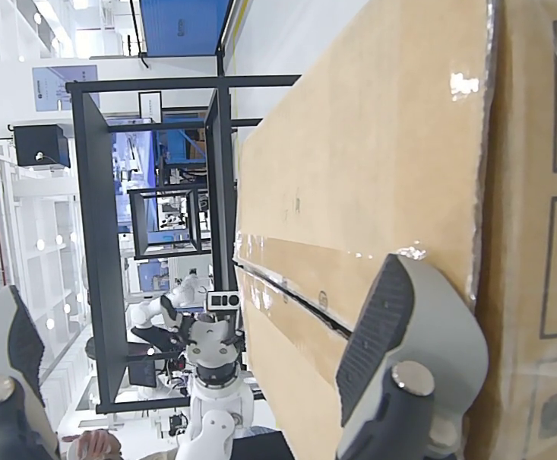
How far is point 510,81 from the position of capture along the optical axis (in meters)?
0.085

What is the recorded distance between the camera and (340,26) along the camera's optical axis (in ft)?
6.139

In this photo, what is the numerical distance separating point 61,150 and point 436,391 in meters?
4.250

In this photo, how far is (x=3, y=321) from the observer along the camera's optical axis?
85 millimetres

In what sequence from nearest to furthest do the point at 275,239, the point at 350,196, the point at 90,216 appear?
the point at 350,196
the point at 275,239
the point at 90,216

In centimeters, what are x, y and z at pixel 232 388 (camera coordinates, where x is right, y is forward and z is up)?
(-7.0, 54.3, -24.6)

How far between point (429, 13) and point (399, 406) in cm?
9.6

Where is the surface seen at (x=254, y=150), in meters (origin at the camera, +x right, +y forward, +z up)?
(-0.021, 0.312, 0.064)

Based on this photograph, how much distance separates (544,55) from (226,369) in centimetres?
51.9

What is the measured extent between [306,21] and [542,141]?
2484 millimetres

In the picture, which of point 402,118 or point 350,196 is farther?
point 350,196

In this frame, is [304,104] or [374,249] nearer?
[374,249]

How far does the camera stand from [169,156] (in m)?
3.563

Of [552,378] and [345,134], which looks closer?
[552,378]

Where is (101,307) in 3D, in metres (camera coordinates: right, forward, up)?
(-0.412, 0.797, -0.190)

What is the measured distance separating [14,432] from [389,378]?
0.243 ft

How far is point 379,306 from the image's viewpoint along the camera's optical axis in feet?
0.316

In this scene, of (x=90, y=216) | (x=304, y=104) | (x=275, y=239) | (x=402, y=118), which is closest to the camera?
(x=402, y=118)

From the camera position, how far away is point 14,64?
3062 millimetres

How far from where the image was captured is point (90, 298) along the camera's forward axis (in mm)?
782

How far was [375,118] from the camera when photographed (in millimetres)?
130

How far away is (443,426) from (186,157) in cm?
370.3

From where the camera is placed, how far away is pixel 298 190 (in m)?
0.206
